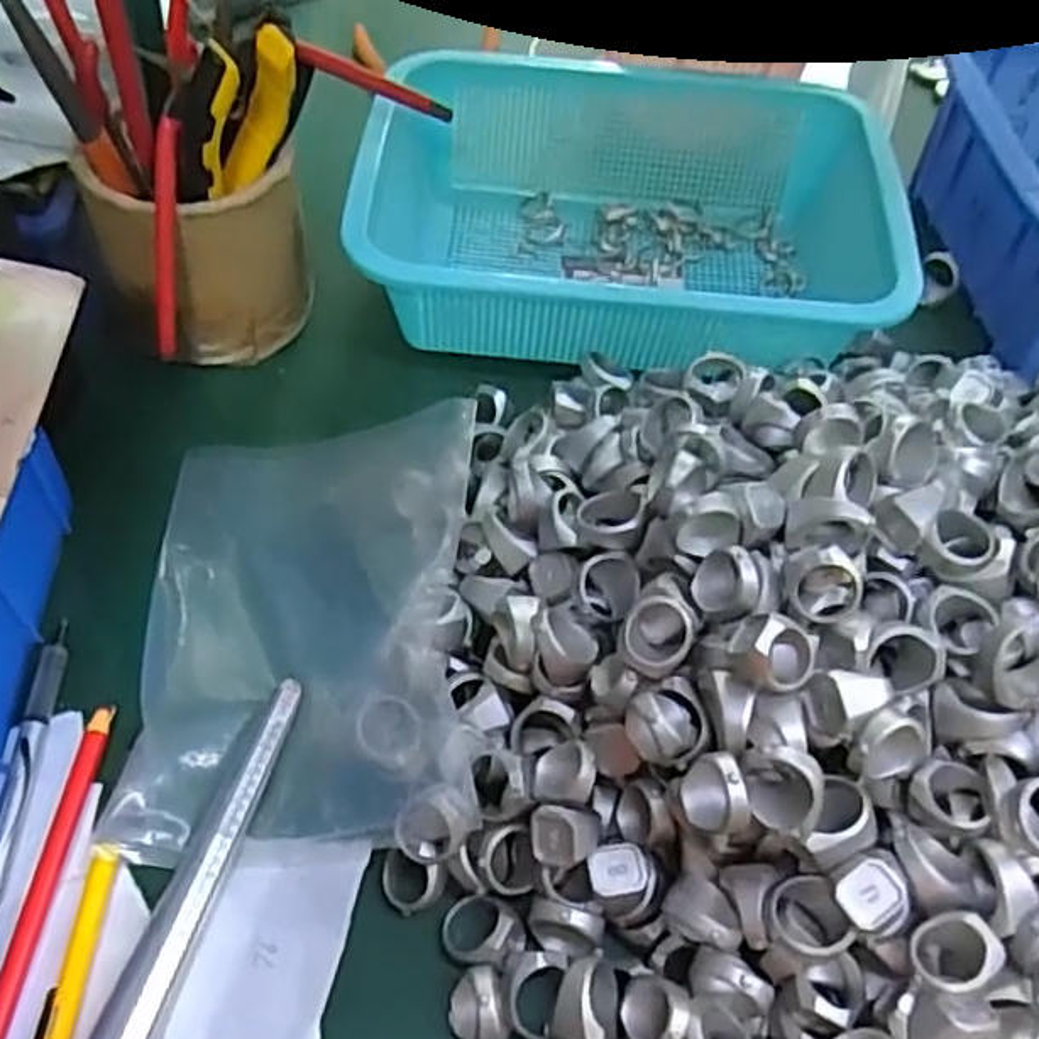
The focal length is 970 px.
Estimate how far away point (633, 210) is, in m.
0.477
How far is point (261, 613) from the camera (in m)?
0.374
